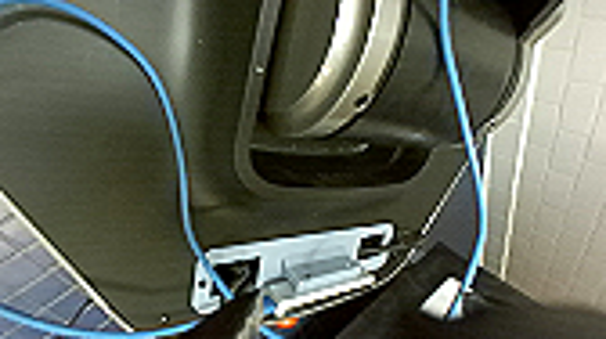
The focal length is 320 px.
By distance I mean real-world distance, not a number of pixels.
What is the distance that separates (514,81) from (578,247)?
49.80 inches

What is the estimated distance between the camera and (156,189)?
0.196 meters

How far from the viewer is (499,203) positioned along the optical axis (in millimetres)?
1270

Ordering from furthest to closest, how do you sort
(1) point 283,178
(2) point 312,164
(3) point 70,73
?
(2) point 312,164, (1) point 283,178, (3) point 70,73

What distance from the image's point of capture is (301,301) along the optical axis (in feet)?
0.836

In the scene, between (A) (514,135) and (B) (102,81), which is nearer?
(B) (102,81)

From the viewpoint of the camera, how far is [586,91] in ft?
2.782

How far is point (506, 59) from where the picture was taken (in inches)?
8.13

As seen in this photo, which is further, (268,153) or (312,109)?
(268,153)

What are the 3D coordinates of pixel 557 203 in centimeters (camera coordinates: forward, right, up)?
(108.6, 87.6, -8.6)

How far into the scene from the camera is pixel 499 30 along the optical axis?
7.74 inches

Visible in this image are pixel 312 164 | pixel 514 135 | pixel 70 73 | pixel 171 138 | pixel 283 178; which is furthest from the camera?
pixel 514 135

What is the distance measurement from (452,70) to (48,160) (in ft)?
0.693

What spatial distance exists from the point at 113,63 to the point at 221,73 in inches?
2.17

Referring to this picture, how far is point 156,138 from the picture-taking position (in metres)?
0.187

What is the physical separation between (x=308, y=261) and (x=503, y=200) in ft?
4.054

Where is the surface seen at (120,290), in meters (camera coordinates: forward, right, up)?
(0.202, -0.112, -0.070)

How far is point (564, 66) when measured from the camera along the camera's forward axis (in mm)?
853

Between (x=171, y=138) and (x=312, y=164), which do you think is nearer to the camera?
(x=171, y=138)

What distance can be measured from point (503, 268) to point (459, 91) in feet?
5.286

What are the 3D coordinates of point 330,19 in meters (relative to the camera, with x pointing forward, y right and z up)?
(0.149, 0.014, 0.073)

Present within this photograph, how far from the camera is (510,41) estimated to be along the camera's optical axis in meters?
0.206

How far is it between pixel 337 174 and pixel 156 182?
0.490 ft
